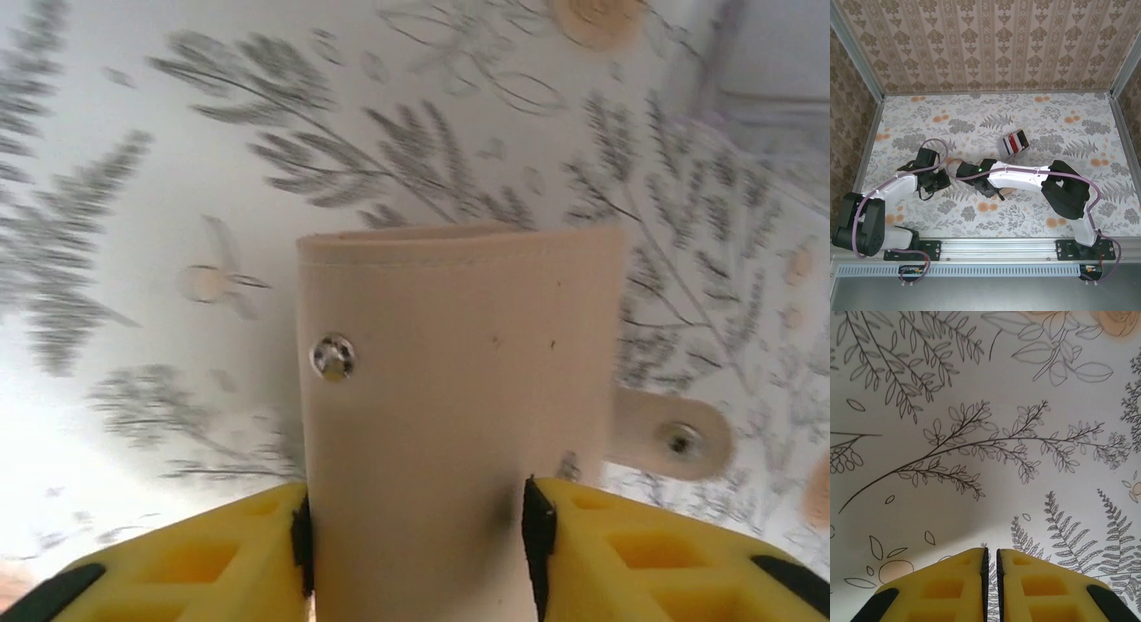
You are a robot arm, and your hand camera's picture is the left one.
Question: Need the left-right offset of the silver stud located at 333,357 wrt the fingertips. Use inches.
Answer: left 0.5

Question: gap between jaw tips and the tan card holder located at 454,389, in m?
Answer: 0.028

